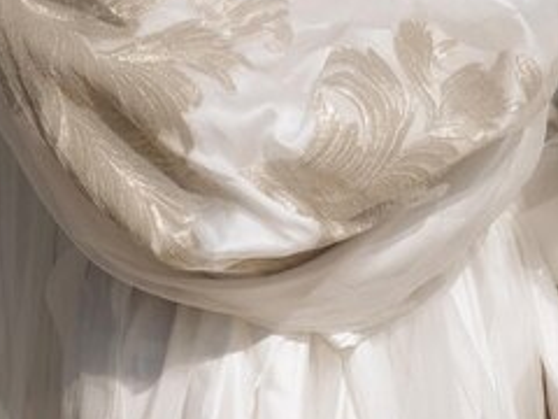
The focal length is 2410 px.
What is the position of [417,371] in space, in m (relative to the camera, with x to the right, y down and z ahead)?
(0.13, 0.15, 2.29)

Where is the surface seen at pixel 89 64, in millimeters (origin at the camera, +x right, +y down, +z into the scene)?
(-164, -126, 2102)

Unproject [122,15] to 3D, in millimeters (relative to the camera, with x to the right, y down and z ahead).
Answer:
(-136, -168, 2097)

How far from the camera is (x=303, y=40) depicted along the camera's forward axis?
2.10 m

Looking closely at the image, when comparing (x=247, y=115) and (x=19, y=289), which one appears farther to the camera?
(x=19, y=289)

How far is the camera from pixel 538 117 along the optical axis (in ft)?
7.31

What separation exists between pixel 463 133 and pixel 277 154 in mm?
179

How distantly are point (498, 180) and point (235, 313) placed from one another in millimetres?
269

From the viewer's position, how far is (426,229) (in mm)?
2171

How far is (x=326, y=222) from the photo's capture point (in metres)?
2.11

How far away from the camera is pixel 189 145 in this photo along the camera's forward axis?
6.83ft

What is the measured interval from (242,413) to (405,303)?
19 centimetres

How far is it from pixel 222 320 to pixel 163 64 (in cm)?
27

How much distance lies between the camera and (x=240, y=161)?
2.08 metres

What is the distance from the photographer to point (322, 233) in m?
2.11

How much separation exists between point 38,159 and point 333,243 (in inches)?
11.2

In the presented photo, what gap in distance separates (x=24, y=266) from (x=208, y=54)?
45 centimetres

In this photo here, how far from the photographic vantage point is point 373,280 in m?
2.17

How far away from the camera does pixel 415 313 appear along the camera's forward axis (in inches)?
90.6
